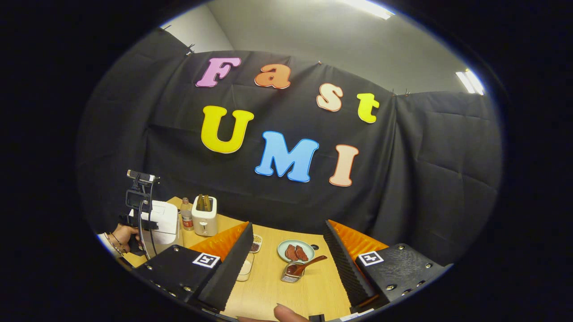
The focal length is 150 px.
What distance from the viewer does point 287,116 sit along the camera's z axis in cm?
82.7

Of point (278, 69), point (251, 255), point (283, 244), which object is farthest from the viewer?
point (278, 69)

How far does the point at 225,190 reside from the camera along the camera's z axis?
0.858 metres

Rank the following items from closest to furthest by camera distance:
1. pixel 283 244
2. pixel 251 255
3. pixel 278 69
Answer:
1. pixel 251 255
2. pixel 283 244
3. pixel 278 69

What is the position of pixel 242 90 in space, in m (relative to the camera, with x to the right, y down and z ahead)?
(-0.276, -0.508, 0.738)

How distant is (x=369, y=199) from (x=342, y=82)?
3.257 ft

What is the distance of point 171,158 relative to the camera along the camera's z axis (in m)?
0.725

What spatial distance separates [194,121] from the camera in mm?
715

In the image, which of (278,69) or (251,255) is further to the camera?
(278,69)

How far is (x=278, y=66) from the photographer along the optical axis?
0.748 metres

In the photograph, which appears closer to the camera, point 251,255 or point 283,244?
point 251,255

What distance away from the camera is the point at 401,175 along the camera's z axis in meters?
0.707

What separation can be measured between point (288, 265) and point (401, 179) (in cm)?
84.1

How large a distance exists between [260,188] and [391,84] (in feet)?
5.161

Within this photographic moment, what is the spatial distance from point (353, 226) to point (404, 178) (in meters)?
0.536

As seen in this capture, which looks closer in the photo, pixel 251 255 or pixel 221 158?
pixel 251 255

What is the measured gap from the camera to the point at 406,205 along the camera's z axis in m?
0.609

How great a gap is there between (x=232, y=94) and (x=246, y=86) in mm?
100

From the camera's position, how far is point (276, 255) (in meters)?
0.579

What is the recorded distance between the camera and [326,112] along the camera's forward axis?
854 millimetres

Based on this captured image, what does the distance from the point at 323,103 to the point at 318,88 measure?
0.124 m

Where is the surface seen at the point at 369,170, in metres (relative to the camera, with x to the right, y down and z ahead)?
(0.590, 0.052, 0.917)

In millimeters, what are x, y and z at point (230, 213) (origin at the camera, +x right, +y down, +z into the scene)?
(-393, 388, 884)
